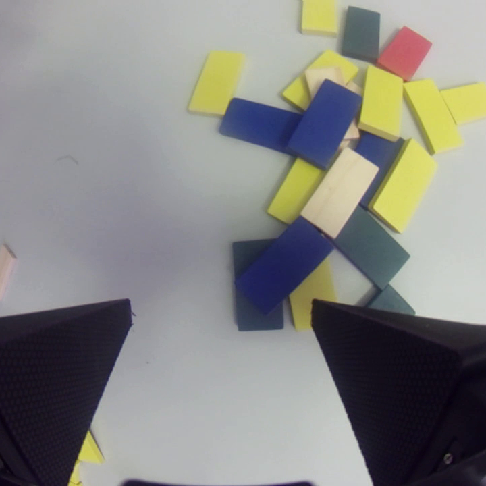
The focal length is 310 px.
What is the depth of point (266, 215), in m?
0.146
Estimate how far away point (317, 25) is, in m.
0.146
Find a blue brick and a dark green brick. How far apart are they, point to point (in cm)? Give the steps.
Blue brick: at (285, 264), depth ≈ 13.1 cm
Dark green brick: at (258, 318), depth ≈ 13.7 cm
Offset in the image plane ≈ 2.8 cm
Depth offset = 13.7 − 13.1 = 0.6 cm
Total distance = √(offset in the image plane² + depth offset²) = √(2.8² + 0.6²) = 2.9 cm
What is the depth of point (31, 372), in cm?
5.2
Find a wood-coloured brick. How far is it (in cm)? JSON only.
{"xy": [341, 196], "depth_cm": 12.9}
